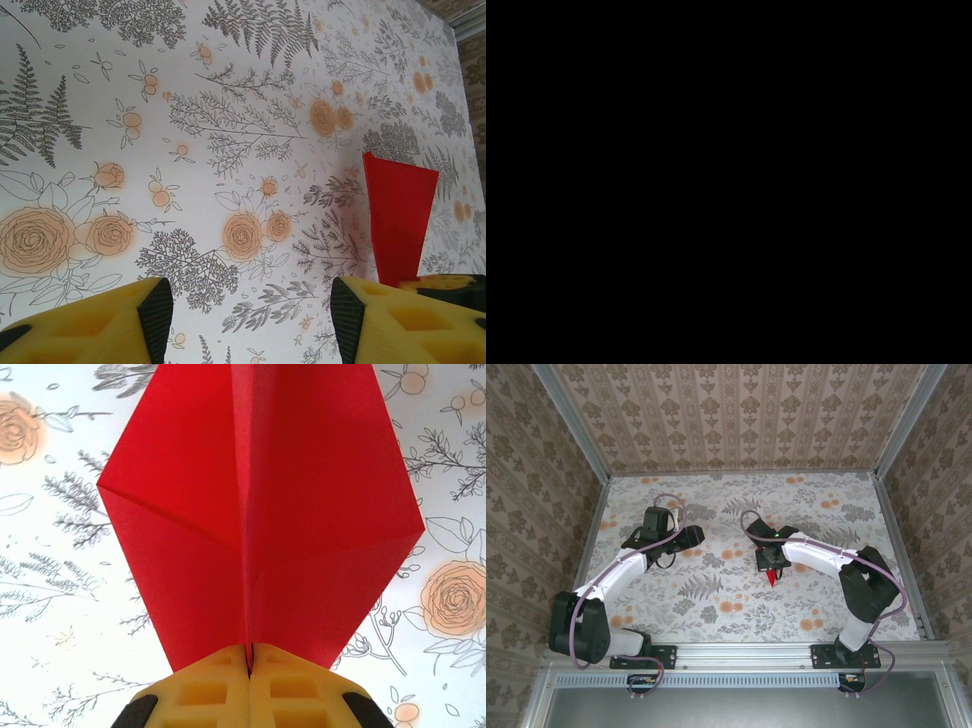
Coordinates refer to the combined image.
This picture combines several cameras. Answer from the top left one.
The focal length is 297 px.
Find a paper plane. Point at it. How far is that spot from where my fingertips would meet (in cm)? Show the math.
Where the fingertips would meet: at (250, 290), depth ≈ 9.4 cm
Paper plane: at (399, 216), depth ≈ 30.0 cm
Ahead = object depth - fingertip depth = 30.0 - 9.4 = 20.6 cm
Right of the fingertips ≈ 15.5 cm
Down from the fingertips ≈ 0.0 cm
Total distance = √(ahead² + right² + down²) = √(20.6² + 15.5² + 0.0²) = 25.8 cm
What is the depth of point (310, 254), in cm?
29.8
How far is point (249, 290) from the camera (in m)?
0.252
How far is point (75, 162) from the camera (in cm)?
19.1
